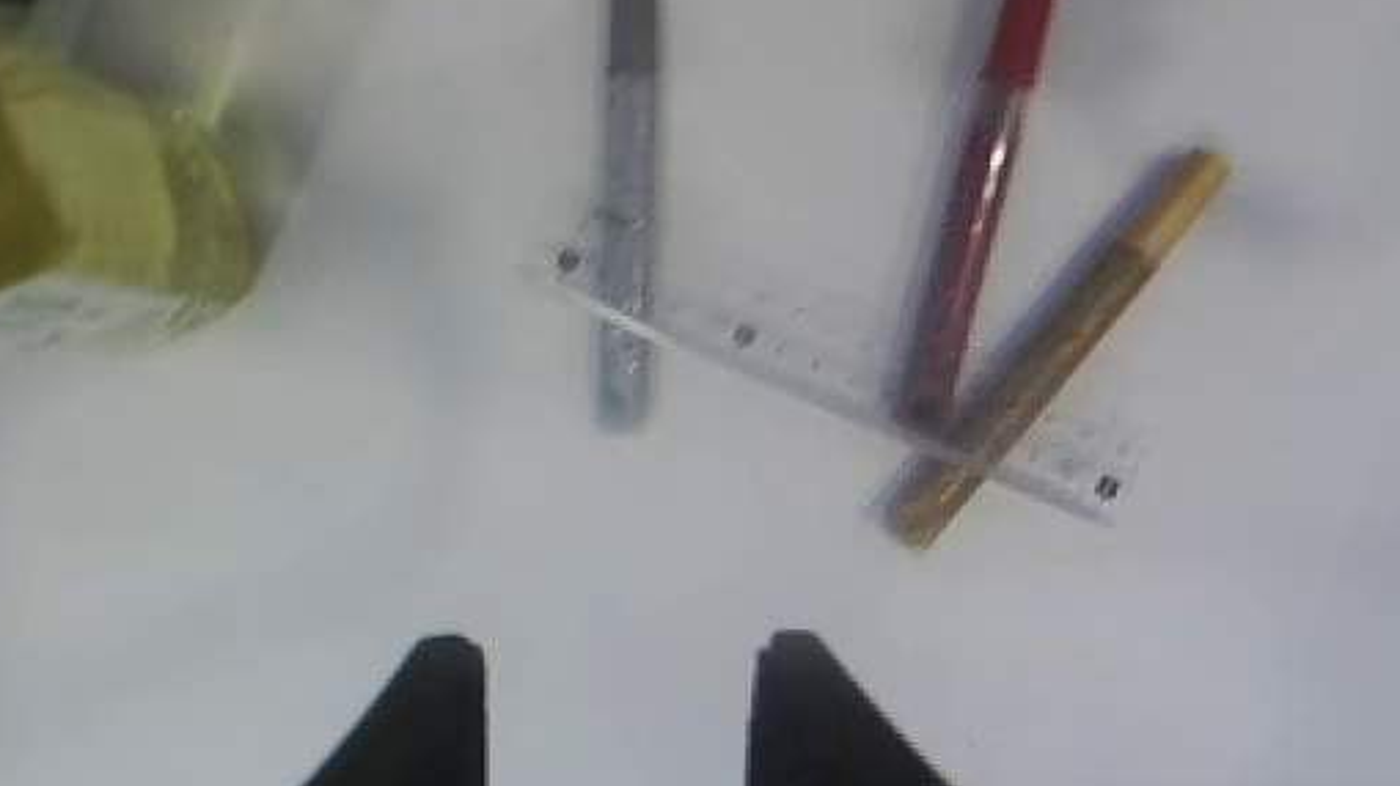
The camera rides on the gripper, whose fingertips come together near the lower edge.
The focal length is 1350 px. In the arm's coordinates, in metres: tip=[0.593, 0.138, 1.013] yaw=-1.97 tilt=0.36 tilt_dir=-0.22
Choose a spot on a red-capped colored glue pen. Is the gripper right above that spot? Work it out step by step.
Red-capped colored glue pen: pixel (1024, 20)
Going straight down, the gripper lands at: (664, 491)
Offset right in the picture ≈ 0.093 m
Offset up in the picture ≈ 0.124 m
Picture right, in the arm's axes = (cos(yaw), sin(yaw)) = (cos(-1.97), sin(-1.97)) = (-0.389, -0.921)
Picture up, in the arm's axes = (-sin(yaw), cos(yaw)) = (0.921, -0.389)
Move = offset right * picture right + offset up * picture up = 0.093 * (-0.389, -0.921) + 0.124 * (0.921, -0.389) = (0.078, -0.134) m
Goal = tip + move = (0.593, 0.138) + (0.078, -0.134) = (0.671, 0.004) m
Length of the move = sqrt(0.078^2 + (-0.134)^2) = 0.155 m
Lined up (within 0.02 m)? 0.155 >= 0.02, so no
